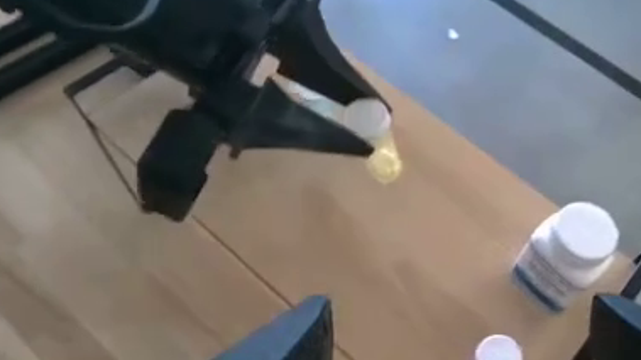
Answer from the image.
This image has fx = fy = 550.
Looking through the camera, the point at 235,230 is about 409 mm away.
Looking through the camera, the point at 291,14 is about 325 mm away.
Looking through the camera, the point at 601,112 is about 1707 mm away.
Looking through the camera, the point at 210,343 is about 514 mm away.
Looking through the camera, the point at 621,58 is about 1831 mm away.
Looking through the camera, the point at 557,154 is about 1627 mm away.
